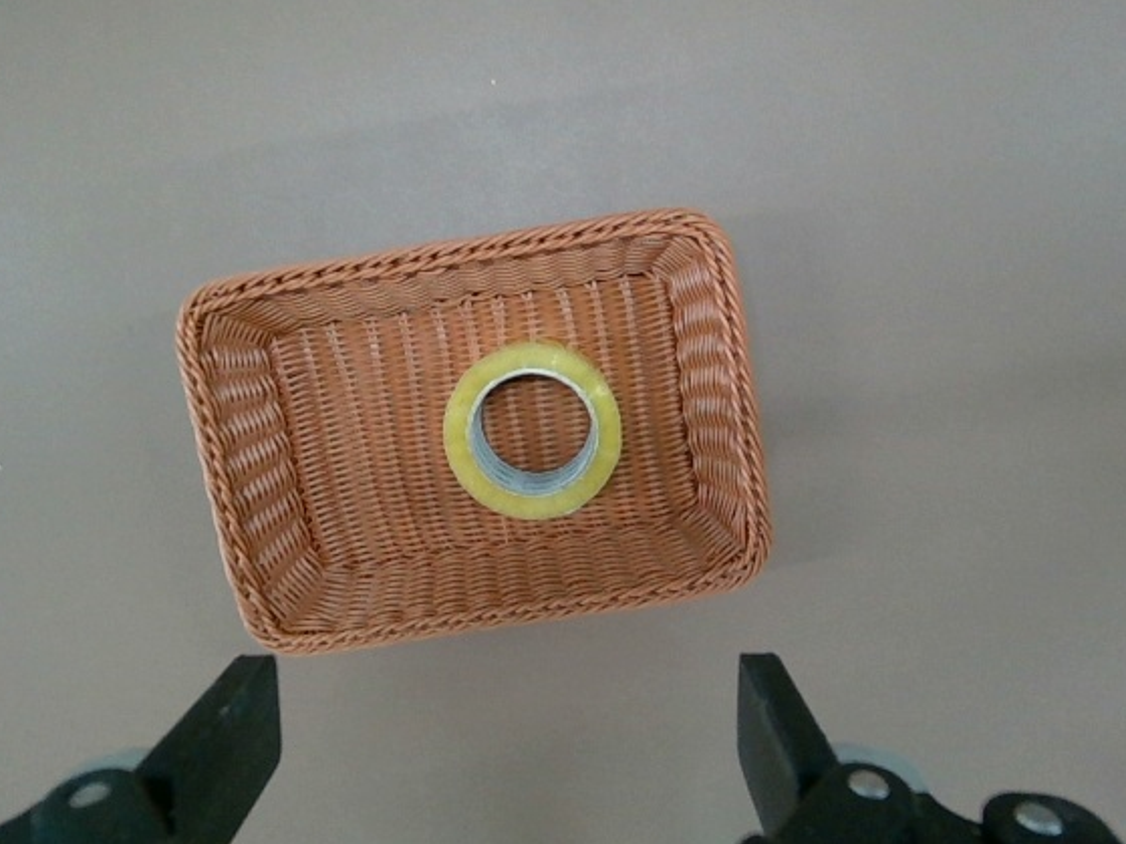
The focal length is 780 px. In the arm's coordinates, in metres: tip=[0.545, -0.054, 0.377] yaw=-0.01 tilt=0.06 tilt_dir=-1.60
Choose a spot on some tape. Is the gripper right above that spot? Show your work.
Tape: at (524, 494)
Going straight down, the gripper lands at: (546, 385)
Gap right in the image ≈ -0.014 m
Gap up in the image ≈ -0.062 m
Image right, in the arm's axes = (cos(yaw), sin(yaw)) = (cos(-0.01), sin(-0.01)) = (1.000, -0.010)
Image up, in the arm's axes = (-sin(yaw), cos(yaw)) = (0.010, 1.000)
Move = gap right × image right + gap up × image up = -0.014 × (1.000, -0.010) + (-0.062) × (0.010, 1.000) = (-0.015, -0.062) m
Goal = tip + move = (0.545, -0.054) + (-0.015, -0.062) = (0.530, -0.116) m
Distance to move = √((-0.015)² + (-0.062)²) = 0.064 m
Lined up (within 0.02 m)? 0.064 ≥ 0.02, so no
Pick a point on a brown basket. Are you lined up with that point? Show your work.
Brown basket: at (323, 367)
Going straight down, the gripper lands at: (546, 385)
Gap right in the image ≈ -0.151 m
Gap up in the image ≈ 0.015 m
Image right, in the arm's axes = (cos(yaw), sin(yaw)) = (cos(-0.01), sin(-0.01)) = (1.000, -0.010)
Image up, in the arm's axes = (-sin(yaw), cos(yaw)) = (0.010, 1.000)
Move = gap right × image right + gap up × image up = -0.151 × (1.000, -0.010) + 0.015 × (0.010, 1.000) = (-0.151, 0.017) m
Goal = tip + move = (0.545, -0.054) + (-0.151, 0.017) = (0.394, -0.037) m
Distance to move = √((-0.151)² + 0.017²) = 0.152 m
Lined up (within 0.02 m)? 0.152 ≥ 0.02, so no
